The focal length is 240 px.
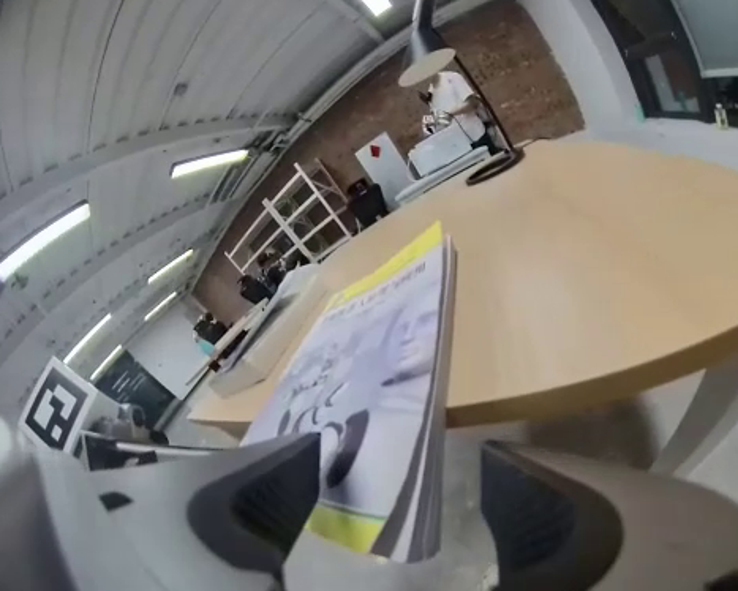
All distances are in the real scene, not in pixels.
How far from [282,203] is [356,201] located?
213.8cm

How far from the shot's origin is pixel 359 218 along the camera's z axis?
2.99m

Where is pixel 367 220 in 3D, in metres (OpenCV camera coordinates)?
(-0.029, -0.951, 2.985)

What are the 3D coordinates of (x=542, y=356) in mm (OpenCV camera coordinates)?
(80, 27, 91)

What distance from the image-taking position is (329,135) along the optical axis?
3.56 meters

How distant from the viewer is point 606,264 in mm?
102

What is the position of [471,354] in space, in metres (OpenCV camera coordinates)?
(0.057, 0.033, 0.122)

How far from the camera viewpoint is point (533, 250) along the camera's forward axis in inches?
6.39

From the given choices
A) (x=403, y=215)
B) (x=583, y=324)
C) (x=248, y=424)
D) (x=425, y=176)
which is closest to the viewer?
(x=583, y=324)

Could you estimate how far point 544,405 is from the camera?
82 millimetres

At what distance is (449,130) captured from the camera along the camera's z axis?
5.148 ft

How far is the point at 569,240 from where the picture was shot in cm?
14.1

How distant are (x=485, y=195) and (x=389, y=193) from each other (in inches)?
122.79

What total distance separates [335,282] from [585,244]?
46.2 centimetres

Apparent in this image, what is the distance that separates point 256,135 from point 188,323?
18.273 ft

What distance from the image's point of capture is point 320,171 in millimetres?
3948

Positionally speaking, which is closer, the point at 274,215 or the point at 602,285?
the point at 602,285

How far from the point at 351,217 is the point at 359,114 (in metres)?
1.67

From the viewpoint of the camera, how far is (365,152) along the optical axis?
9.868ft

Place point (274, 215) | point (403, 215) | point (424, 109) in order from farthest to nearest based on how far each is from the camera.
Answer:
point (274, 215), point (424, 109), point (403, 215)

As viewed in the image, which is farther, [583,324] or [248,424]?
[248,424]

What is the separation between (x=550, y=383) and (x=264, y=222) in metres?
5.18

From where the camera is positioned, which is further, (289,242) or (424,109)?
(289,242)
